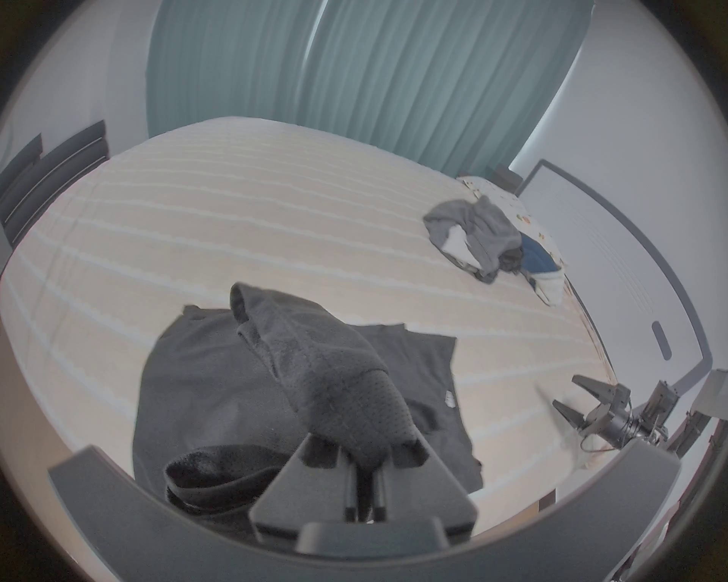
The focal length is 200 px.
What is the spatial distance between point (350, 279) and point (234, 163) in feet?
1.567

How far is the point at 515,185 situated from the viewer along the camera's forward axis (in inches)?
42.46

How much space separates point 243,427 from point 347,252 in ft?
0.896

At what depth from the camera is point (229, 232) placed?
0.270m

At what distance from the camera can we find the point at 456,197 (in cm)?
79.5

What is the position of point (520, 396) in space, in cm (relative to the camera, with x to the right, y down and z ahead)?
(26.3, 17.6, 24.8)

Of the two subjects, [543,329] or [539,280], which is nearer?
[543,329]

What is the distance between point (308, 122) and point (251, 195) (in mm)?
1315

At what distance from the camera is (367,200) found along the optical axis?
18.40 inches

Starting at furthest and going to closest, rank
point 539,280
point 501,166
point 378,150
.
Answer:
point 501,166 > point 378,150 > point 539,280

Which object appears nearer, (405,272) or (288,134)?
(405,272)

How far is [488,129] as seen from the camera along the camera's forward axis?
3.420 feet

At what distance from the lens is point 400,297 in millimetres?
296

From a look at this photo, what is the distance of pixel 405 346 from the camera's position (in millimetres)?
233

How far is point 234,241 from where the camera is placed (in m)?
0.262

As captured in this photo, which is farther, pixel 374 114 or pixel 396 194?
pixel 374 114

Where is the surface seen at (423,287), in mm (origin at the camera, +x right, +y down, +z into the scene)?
(104, -6, 328)

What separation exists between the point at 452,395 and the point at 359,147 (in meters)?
1.071

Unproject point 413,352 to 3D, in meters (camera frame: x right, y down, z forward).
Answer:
(0.062, 0.075, 0.231)

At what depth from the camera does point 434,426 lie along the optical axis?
0.161m

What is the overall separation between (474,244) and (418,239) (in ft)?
0.403

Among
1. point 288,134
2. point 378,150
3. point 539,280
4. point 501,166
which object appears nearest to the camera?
point 539,280

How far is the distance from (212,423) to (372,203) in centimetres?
49.8
